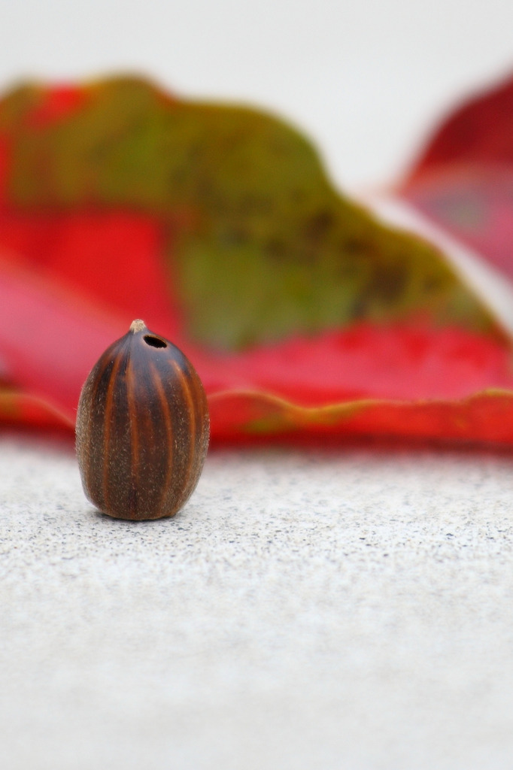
(1) Could you tell me the width of the brown seed?
Solution: 12 millimetres
(2) how long the brown seed is?
[A] 18 millimetres
[B] 39 millimetres
Solution: A
